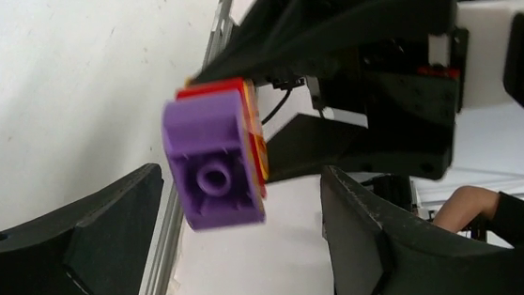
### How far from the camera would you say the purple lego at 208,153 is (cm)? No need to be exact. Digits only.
15

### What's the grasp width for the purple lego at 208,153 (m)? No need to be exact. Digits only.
0.03

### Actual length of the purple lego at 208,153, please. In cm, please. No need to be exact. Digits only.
6

